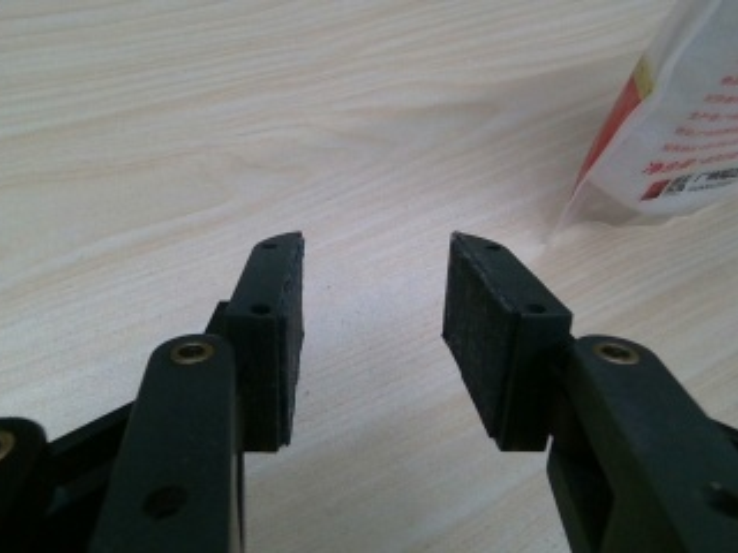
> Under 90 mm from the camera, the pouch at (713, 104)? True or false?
false
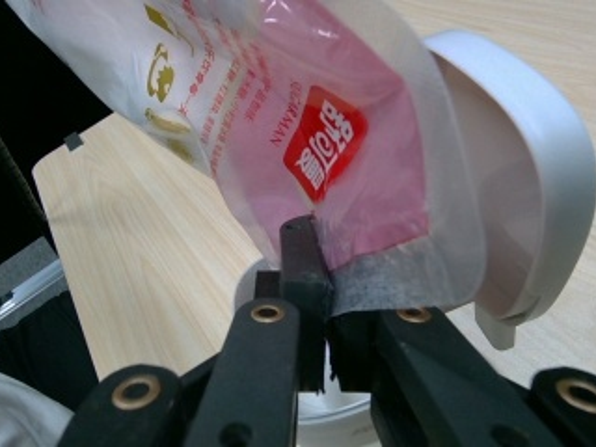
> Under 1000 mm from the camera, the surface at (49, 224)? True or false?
true
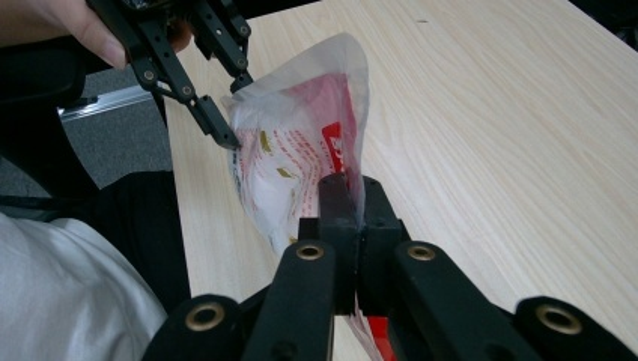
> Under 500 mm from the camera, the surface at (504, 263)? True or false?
true
